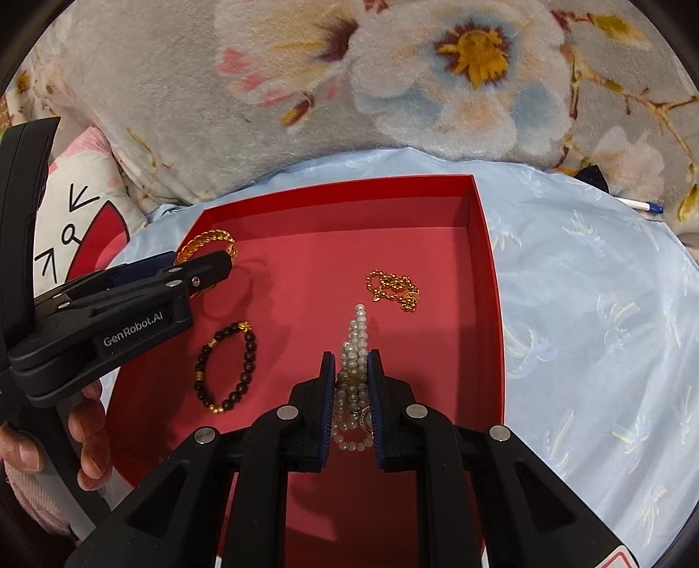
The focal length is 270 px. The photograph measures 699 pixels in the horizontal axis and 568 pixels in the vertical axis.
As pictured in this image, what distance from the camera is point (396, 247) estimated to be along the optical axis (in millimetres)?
201

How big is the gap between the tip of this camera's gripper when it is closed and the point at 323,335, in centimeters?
5.2

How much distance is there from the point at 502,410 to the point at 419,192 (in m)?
0.15

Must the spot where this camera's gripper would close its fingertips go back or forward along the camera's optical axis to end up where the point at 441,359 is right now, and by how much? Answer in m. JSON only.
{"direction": "forward", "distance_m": 0.019}

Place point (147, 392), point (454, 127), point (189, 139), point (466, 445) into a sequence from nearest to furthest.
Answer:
point (466, 445) < point (147, 392) < point (454, 127) < point (189, 139)

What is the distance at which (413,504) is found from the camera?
4.26 inches

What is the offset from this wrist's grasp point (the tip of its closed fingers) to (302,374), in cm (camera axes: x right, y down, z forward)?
(-3.2, 1.4, 3.6)

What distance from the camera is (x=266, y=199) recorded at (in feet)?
0.68

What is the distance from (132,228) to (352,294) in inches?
18.67

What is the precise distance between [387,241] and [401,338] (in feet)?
0.27

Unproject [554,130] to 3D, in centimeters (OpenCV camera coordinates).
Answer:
(21.1, -16.9, 18.1)

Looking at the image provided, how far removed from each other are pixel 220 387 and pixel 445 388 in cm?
15.2

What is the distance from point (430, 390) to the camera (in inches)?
5.52

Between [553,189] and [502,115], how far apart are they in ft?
0.30

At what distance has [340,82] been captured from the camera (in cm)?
21.0

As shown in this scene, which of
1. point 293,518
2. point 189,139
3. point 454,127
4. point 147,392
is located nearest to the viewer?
point 293,518

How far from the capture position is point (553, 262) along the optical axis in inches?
6.37

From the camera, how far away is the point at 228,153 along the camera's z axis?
0.32m

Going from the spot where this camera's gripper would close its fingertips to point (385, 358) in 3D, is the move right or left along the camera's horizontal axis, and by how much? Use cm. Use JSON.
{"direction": "right", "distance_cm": 2.0}

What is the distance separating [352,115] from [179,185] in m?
0.34

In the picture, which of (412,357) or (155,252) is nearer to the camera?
(412,357)

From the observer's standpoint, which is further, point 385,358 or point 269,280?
point 269,280

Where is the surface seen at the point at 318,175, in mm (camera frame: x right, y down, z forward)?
(-38, -140, 298)

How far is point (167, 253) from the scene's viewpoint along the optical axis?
0.17 m

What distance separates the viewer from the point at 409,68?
17.9 centimetres

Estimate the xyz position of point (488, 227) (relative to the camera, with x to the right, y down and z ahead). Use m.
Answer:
(0.111, -0.054, 0.195)

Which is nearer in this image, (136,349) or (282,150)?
(136,349)
